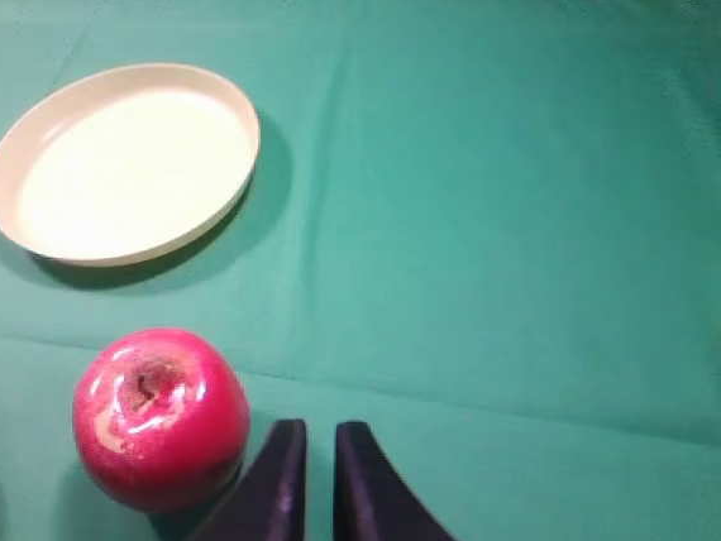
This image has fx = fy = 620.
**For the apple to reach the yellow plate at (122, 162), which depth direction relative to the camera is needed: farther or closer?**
farther

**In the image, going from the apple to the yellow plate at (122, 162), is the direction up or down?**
up

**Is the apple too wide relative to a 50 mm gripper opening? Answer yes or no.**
yes

